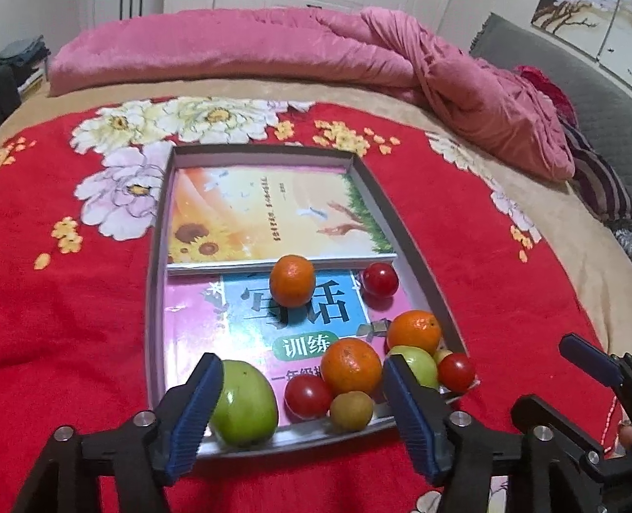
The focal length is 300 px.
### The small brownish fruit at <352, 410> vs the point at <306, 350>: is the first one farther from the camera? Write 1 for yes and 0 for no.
0

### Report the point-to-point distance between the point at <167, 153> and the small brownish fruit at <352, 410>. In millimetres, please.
about 337 mm

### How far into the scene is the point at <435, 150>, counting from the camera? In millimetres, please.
about 470 mm

